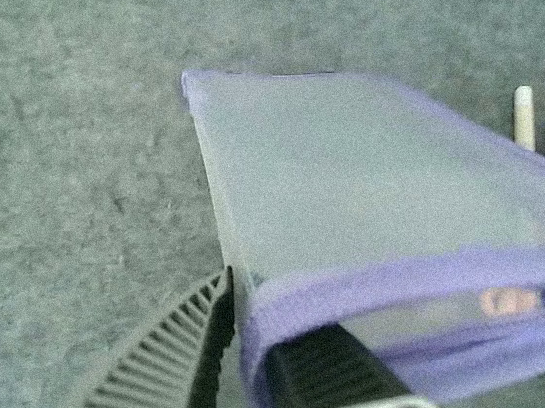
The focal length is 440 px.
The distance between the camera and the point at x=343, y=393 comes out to 3.3 inches.
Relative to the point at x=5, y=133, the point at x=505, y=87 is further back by 3.3 inches.
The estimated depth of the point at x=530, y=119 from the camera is 12.9 inches.
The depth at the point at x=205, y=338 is 4.0 inches.
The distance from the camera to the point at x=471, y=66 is 13.0 inches.
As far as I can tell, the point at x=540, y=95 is 13.5 inches from the camera.
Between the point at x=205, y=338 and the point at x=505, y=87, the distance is 12.8 inches.
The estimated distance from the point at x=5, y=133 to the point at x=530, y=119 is 13.8 inches.
